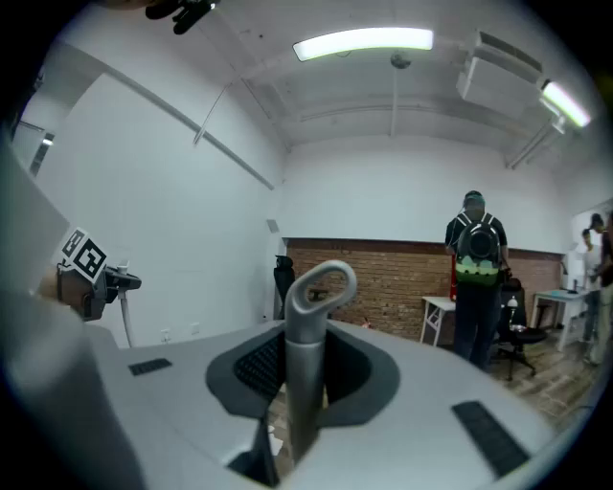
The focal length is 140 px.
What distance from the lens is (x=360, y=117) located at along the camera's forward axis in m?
1.57

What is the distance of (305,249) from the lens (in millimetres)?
2155

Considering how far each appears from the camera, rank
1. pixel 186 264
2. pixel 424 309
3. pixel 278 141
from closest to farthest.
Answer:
pixel 186 264, pixel 424 309, pixel 278 141

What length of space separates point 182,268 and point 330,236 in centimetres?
164.0

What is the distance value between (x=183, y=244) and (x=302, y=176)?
6.027ft

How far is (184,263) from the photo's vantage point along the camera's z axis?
983 millimetres

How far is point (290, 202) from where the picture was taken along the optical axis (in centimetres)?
213.7

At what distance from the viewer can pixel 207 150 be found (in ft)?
3.43

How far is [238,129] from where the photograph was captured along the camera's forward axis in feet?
4.16

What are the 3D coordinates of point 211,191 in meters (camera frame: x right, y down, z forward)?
(-0.920, -0.520, 1.175)

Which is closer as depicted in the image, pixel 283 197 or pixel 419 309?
pixel 419 309

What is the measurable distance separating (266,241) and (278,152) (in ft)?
4.65

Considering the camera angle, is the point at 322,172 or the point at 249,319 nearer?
the point at 249,319

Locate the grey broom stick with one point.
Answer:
(305, 365)

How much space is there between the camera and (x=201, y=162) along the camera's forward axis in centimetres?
102.5

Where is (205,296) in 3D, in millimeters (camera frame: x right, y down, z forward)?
(-973, 468, 1165)

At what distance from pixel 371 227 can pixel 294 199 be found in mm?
1171

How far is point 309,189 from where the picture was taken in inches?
81.09
